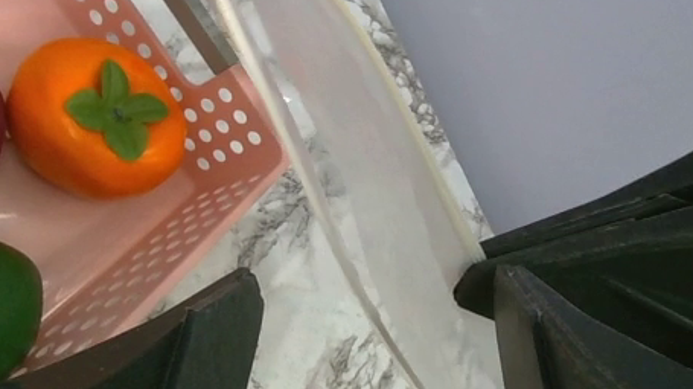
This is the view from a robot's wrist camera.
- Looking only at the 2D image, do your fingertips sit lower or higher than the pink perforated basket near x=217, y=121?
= lower
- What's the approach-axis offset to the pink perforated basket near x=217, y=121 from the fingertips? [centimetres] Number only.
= 18.7
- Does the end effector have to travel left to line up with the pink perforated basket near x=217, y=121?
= yes
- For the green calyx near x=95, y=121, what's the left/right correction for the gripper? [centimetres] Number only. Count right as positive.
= -14.0
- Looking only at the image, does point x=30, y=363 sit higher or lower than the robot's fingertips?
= lower
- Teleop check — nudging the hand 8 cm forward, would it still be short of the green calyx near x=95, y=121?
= yes
